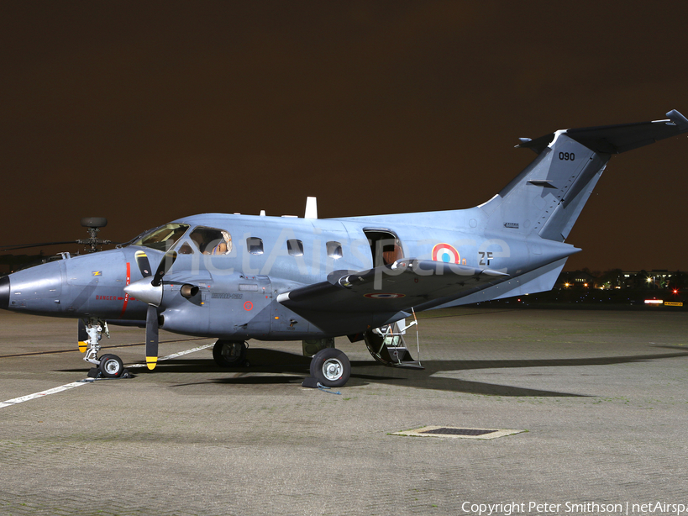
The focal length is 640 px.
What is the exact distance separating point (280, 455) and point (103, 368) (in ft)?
25.5

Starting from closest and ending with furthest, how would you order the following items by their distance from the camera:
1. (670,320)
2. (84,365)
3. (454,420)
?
(454,420) < (84,365) < (670,320)

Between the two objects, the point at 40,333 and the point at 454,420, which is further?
the point at 40,333

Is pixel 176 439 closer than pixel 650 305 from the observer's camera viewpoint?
Yes

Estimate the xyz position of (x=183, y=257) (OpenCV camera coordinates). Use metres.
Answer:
(-3.30, -0.01, 13.11)

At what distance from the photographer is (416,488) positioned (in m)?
6.08

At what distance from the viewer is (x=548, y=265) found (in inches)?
646

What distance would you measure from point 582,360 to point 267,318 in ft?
33.2

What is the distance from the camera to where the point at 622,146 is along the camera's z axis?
53.7ft

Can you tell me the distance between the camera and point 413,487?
611 cm

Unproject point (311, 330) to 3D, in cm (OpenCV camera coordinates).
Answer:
(-68, 150, 1320)

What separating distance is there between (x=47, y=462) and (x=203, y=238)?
22.9 feet

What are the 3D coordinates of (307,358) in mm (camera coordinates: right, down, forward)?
(-1064, 2955, 18817)

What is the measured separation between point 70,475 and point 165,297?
19.6 ft

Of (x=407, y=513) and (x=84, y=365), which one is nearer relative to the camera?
(x=407, y=513)

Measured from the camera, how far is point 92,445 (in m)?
7.67

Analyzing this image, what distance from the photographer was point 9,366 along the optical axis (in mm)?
15721

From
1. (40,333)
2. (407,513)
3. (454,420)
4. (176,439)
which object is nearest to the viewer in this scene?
(407,513)

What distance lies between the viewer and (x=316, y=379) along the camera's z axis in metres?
12.9

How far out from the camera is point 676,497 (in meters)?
5.83

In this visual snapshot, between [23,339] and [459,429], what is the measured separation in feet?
67.3

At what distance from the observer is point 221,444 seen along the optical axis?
7847mm

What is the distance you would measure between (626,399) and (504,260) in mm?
5002
